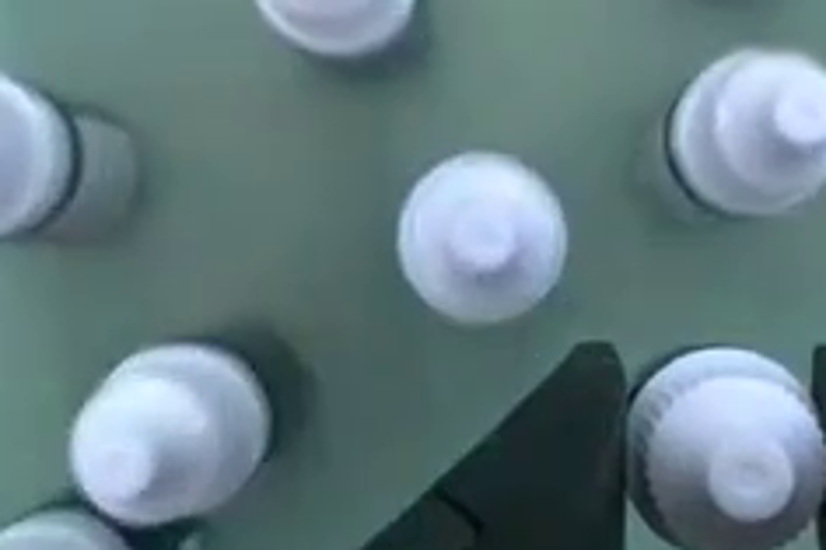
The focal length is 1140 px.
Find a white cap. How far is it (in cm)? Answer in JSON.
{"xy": [484, 218], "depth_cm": 10.9}
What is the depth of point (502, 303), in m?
0.11
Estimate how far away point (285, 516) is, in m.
0.15
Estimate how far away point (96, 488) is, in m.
0.11
